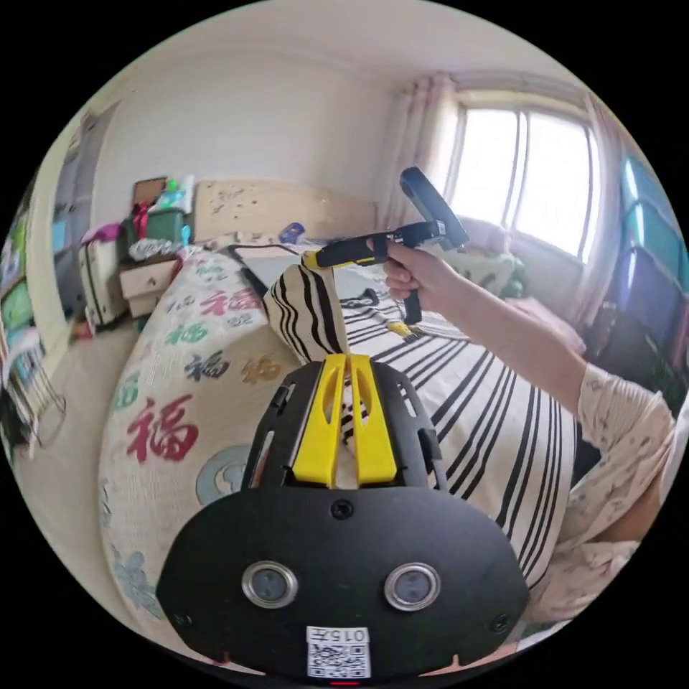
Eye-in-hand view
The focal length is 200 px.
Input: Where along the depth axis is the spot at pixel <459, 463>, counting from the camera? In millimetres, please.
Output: 214 millimetres
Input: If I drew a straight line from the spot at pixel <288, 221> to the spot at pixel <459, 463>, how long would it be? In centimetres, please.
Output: 231.5 centimetres
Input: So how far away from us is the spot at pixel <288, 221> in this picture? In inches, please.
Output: 70.9 inches
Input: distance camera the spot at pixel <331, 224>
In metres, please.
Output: 2.090 metres
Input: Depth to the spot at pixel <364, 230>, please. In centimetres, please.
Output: 234.9 centimetres
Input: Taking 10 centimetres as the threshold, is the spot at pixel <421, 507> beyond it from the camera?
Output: No
